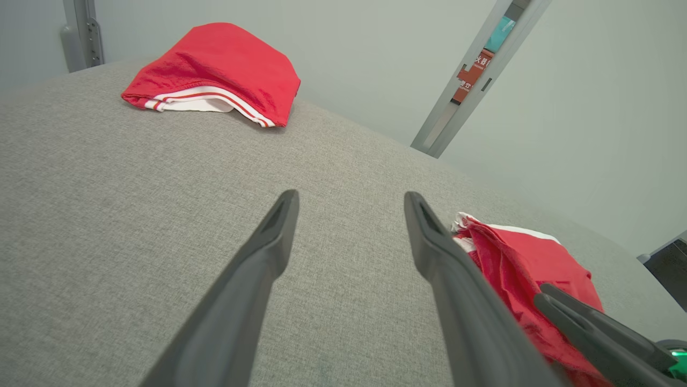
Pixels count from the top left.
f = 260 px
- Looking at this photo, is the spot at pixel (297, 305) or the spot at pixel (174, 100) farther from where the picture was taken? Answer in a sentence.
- From the camera's viewpoint, the farther of the spot at pixel (297, 305) and the spot at pixel (174, 100) is the spot at pixel (174, 100).
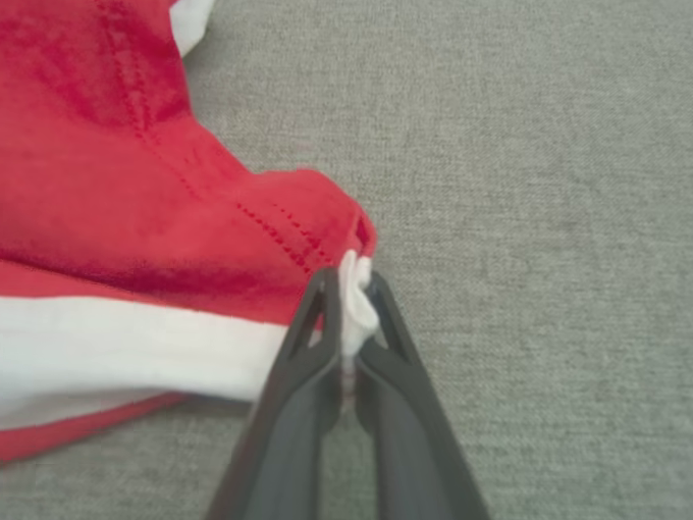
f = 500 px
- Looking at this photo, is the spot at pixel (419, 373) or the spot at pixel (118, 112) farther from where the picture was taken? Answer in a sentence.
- From the camera's viewpoint, the farther of the spot at pixel (419, 373) and the spot at pixel (118, 112) is the spot at pixel (118, 112).
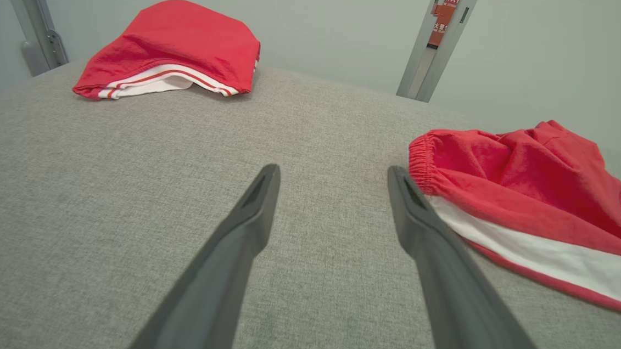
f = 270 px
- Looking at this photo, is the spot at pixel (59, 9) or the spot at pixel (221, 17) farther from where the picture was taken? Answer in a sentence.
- From the camera's viewpoint, the farther of the spot at pixel (59, 9) and the spot at pixel (221, 17) is the spot at pixel (59, 9).
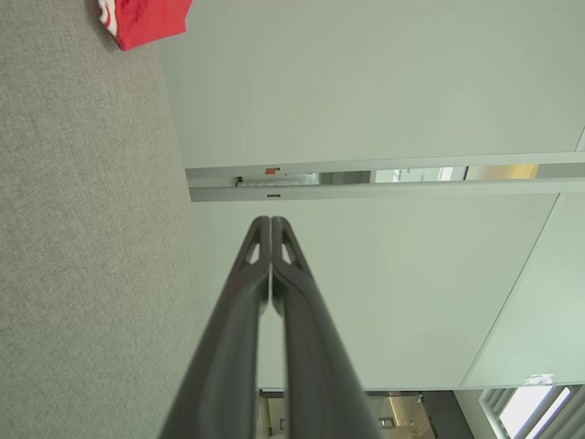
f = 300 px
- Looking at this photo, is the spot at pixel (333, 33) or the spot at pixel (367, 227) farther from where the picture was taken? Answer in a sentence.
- From the camera's viewpoint, the farther of the spot at pixel (333, 33) and the spot at pixel (367, 227) is the spot at pixel (367, 227).
